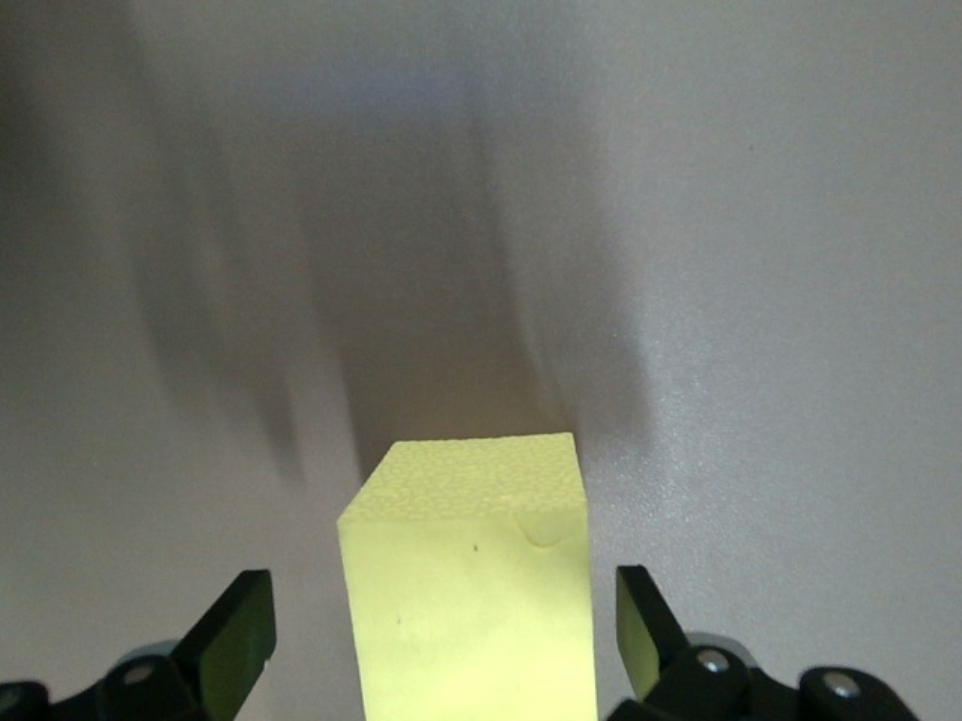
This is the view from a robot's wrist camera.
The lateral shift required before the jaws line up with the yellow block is 0.6 cm right.
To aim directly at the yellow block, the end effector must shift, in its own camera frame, up.
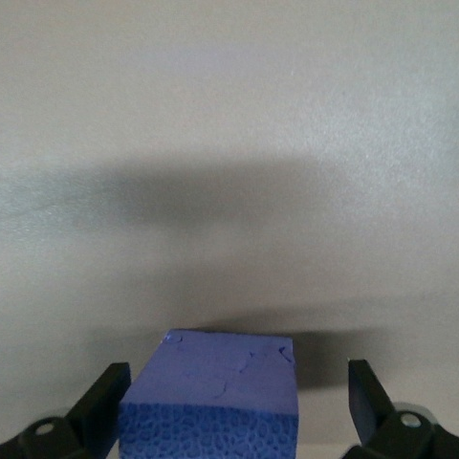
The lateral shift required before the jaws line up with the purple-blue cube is 0.7 cm left.
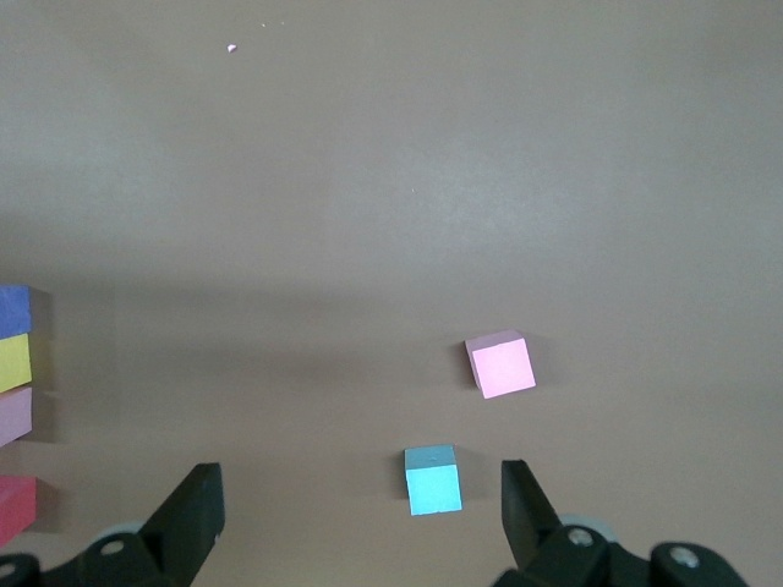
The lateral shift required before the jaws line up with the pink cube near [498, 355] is 13.4 cm right.
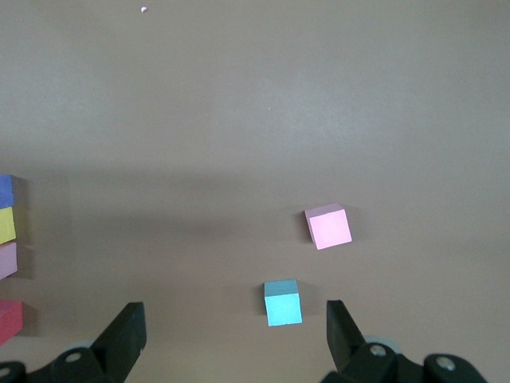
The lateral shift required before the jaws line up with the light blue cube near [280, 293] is 5.8 cm right.
